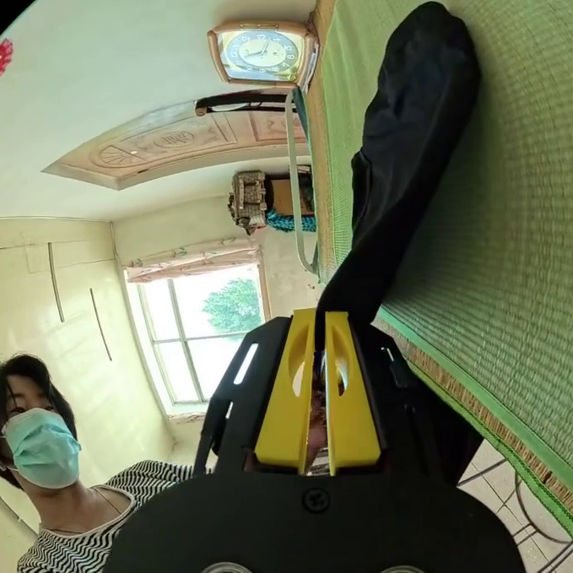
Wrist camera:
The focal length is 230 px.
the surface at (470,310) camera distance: 177 millimetres
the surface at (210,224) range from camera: 3232 millimetres
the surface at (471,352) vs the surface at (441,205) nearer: the surface at (471,352)
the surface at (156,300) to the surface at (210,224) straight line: 1621 millimetres
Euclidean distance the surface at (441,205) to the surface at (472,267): 81 millimetres
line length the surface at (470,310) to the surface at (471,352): 40 millimetres
